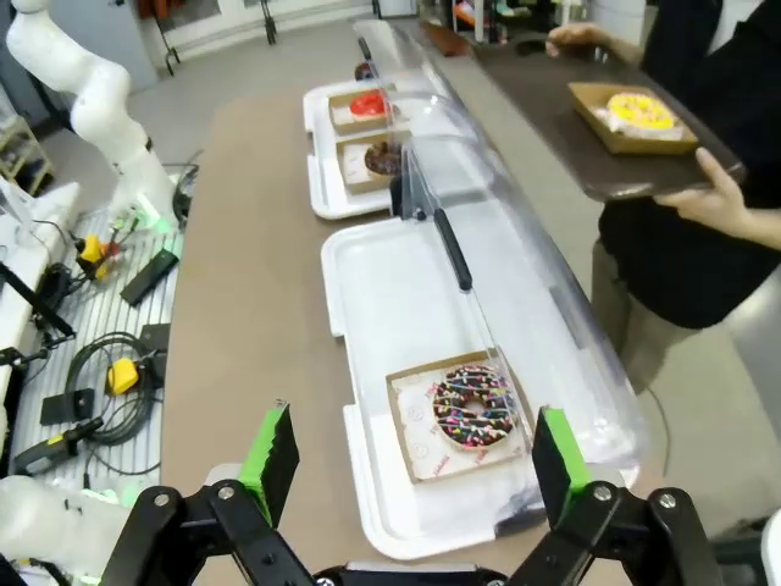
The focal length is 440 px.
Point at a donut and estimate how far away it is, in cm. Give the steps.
Location: (476, 383)
Endpoints: (433, 413), (508, 402)
Size in the image = sqrt((508 - 433)**2 + (413 - 402)**2) = 76 px
Physical size ~ 8.1 cm
Depth = focal length * physical size / size in the image = 440 * 8.1 / 76 = 46.9 cm
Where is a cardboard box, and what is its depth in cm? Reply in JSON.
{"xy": [592, 97], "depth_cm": 47.5}
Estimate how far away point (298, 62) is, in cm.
306.4
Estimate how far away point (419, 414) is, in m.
0.49
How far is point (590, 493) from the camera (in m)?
0.10
